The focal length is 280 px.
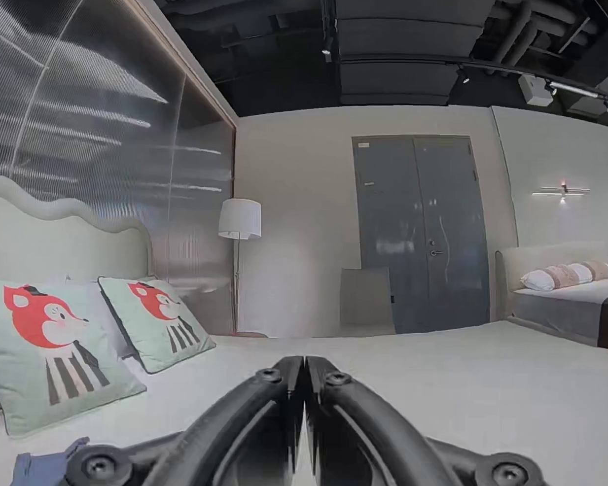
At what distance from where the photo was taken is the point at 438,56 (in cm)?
210.0

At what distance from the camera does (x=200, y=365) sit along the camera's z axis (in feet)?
2.955

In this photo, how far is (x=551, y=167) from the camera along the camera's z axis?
2.603m

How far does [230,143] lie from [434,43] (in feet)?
7.945

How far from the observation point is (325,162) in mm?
3015

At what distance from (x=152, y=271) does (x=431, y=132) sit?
3.135 m

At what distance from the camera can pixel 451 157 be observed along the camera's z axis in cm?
284.0

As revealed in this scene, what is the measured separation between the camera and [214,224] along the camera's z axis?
2.591 metres

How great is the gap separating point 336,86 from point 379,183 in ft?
4.164

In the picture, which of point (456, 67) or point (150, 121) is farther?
point (456, 67)

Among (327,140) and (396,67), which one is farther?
(327,140)

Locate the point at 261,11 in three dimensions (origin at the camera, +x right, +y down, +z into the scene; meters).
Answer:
(-0.481, -2.493, 2.314)

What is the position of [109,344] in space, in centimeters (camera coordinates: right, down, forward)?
(-53.9, 28.0, 62.4)

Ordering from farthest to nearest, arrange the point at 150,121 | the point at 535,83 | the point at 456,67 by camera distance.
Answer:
1. the point at 535,83
2. the point at 456,67
3. the point at 150,121

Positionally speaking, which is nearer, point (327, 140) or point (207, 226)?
point (207, 226)

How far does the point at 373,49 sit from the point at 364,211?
1645mm

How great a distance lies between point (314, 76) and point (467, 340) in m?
3.374

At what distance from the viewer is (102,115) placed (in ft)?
3.795

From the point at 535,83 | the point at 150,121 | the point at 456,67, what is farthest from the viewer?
the point at 535,83

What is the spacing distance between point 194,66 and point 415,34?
1.982 metres

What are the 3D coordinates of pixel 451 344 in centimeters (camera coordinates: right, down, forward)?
(59.4, 41.1, 98.1)

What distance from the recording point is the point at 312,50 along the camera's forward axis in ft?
10.344

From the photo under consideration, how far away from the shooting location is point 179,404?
575 millimetres
